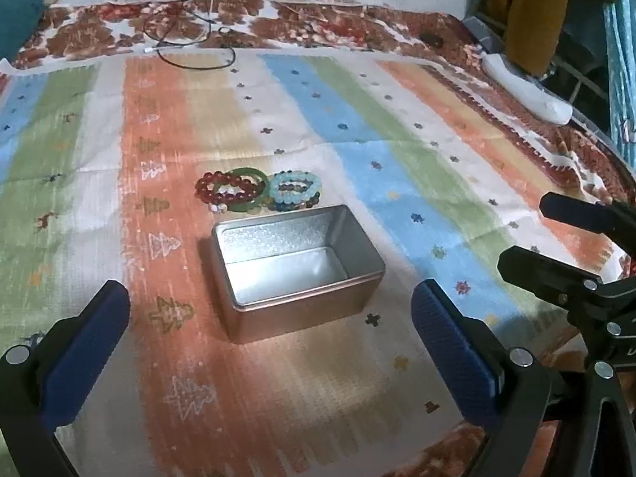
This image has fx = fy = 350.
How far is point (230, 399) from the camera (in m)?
0.242
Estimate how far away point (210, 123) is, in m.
0.549
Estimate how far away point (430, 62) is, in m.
1.005
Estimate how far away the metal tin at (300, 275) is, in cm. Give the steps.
Real size ≈ 11.1 cm
Edges: (290, 212), (309, 327)
Size in pixels = sqrt((309 - 290)^2 + (327 - 212)^2) = 117 px
Depth = focal length * real size / size in pixels = 350 * 11.1 / 117 = 33.2 cm
